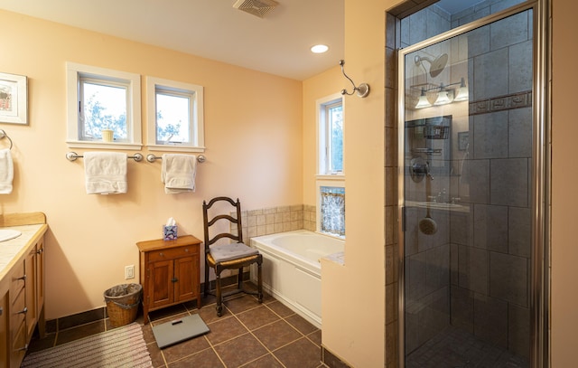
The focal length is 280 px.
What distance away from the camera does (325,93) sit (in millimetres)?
3322

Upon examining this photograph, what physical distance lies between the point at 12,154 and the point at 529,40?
3181 mm

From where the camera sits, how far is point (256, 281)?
10.5ft

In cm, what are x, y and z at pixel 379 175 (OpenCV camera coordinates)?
(49, -4, 151)

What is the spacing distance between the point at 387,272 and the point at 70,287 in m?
2.53

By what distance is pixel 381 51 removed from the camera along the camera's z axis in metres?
1.47

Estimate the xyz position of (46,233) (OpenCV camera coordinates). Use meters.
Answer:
(-1.93, 0.40, 2.22)

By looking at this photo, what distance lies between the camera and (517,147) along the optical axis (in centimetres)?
125

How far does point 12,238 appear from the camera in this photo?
1.74 meters

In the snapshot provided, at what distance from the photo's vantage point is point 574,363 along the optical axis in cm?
93

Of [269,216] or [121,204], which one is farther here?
[269,216]

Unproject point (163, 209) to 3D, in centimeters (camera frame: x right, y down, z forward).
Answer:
(-122, 25, 273)

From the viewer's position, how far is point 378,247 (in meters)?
1.52

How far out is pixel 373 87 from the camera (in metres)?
1.53

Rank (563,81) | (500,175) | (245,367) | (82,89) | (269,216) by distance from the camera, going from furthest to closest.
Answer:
(269,216), (82,89), (245,367), (500,175), (563,81)

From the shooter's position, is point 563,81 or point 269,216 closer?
point 563,81

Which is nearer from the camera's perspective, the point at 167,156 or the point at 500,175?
the point at 500,175

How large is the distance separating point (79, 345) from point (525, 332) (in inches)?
110

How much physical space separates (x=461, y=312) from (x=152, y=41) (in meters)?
3.20

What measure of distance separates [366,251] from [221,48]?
2292mm

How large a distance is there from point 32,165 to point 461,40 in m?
3.00

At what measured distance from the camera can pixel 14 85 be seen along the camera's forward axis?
6.81 ft

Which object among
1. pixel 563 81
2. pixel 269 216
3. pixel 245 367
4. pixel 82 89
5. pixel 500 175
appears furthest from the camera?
pixel 269 216
